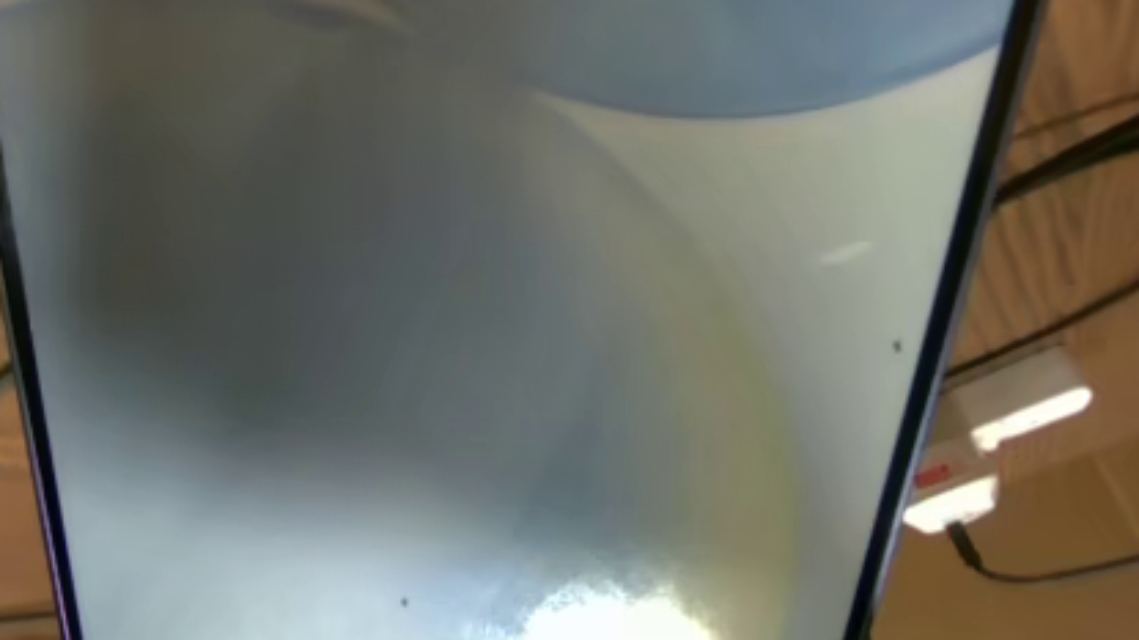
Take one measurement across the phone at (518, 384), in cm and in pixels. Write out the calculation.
Actual span ~ 7.7 cm
Edge pixels: (20, 384), (937, 384)
Span in the image = 937 - 20 = 917 px
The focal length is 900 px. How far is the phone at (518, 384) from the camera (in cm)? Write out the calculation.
Distance = focal length * actual span / span in the image = 900 * 7.7 / 917 = 7.6 cm
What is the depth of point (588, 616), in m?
0.083
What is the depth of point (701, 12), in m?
0.064
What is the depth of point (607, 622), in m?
0.083
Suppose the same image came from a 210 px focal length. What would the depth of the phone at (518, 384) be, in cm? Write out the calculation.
Distance = focal length * actual span / span in the image = 210 * 7.7 / 917 = 1.8 cm
